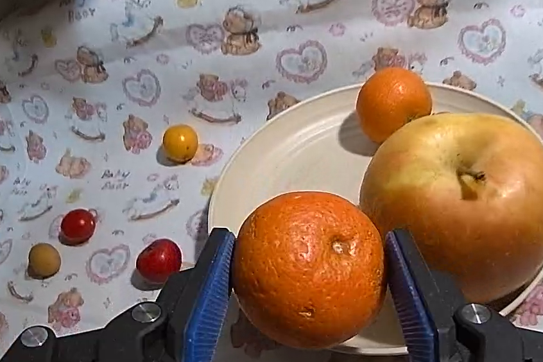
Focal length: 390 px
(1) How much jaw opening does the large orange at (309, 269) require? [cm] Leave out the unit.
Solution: 4.3
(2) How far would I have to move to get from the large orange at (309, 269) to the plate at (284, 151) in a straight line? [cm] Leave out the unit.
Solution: 16.8
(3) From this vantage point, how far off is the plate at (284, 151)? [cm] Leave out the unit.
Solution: 26.5
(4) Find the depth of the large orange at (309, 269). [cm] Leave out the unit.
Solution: 10.0
